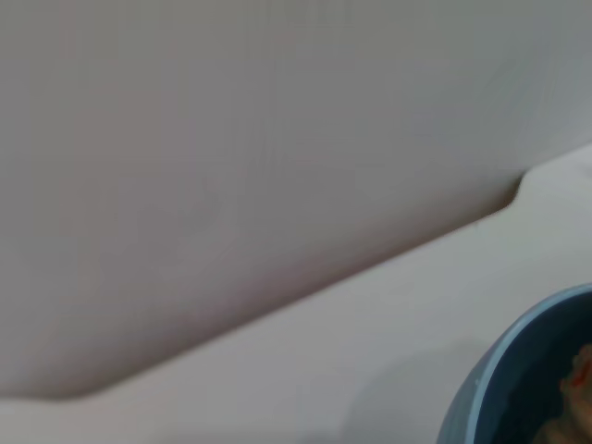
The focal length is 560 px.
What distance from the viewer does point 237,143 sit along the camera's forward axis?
10.25 inches

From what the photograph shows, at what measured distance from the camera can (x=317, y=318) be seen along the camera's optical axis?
1.112 feet

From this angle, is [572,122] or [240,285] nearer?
[240,285]

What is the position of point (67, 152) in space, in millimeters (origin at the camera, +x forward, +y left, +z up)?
(222, 87, 28)

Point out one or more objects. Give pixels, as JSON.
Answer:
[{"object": "blue bowl", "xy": [505, 378]}]

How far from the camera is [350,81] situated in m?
0.273

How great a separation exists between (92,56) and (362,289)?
217 millimetres

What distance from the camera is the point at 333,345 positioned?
32.6 centimetres

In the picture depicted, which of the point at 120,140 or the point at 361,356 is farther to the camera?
the point at 361,356

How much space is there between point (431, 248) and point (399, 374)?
0.334 feet

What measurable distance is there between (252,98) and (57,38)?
0.275 feet

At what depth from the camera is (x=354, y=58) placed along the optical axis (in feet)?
0.869

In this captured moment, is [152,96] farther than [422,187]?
No

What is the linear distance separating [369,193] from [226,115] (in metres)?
0.123

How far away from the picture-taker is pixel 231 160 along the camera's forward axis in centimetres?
26.5

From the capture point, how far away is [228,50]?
228 mm

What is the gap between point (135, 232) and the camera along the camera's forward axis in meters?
0.263

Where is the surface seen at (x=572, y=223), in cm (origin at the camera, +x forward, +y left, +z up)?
(40.4, -20.0, 0.1)
